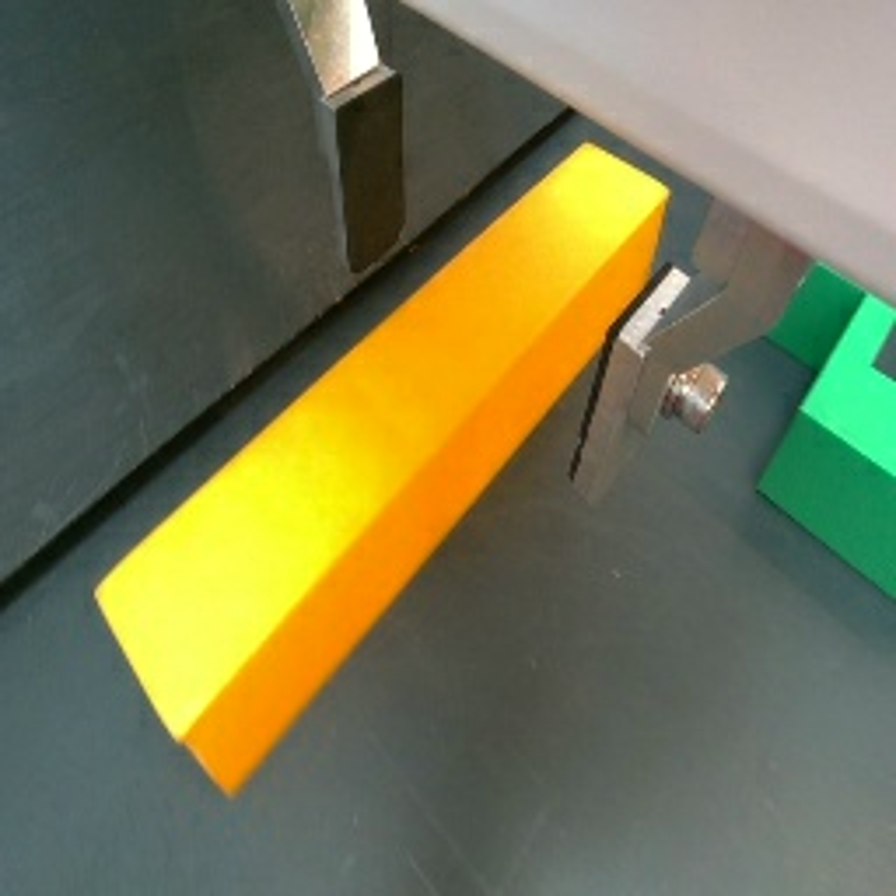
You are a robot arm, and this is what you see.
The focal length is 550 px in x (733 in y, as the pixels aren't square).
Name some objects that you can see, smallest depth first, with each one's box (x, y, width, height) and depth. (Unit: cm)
green block: [760, 298, 136, 300]; 15.6 cm
green block: [770, 266, 94, 105]; 19.4 cm

